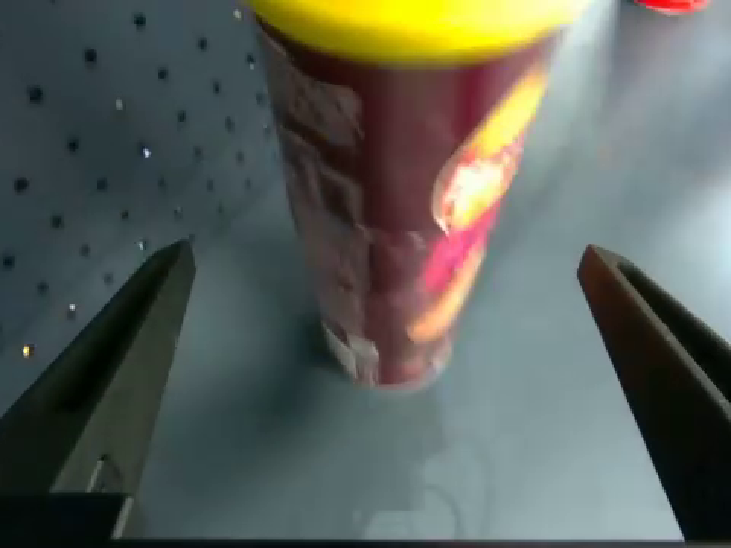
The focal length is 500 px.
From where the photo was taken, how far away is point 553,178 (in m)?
0.33

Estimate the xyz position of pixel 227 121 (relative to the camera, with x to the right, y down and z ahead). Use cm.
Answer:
(-7.8, -8.7, 28.2)

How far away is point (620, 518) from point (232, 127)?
0.28m

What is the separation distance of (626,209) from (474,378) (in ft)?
0.49

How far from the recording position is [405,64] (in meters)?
0.09

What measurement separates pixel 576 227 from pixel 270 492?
231 mm

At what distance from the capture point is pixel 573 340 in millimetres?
270

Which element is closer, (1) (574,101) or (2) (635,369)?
(2) (635,369)

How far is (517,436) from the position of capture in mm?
246

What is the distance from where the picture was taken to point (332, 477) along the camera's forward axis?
0.787 ft

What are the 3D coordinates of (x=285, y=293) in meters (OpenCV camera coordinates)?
(-0.047, 0.012, 0.293)

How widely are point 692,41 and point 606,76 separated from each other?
0.08m

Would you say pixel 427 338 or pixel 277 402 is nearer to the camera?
pixel 427 338

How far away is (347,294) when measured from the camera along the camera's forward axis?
0.573 feet

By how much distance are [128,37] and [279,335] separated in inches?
6.36

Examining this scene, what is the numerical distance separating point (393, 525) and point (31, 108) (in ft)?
0.77

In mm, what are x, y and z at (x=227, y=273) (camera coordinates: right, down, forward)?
(-84, 0, 303)

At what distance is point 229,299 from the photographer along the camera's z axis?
293mm

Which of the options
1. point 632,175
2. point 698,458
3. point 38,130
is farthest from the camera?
point 632,175

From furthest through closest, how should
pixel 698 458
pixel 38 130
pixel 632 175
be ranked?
1. pixel 632 175
2. pixel 38 130
3. pixel 698 458

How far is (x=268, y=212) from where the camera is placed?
0.32 m

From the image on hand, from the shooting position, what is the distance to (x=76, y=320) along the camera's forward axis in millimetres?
263

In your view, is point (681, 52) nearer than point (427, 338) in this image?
No
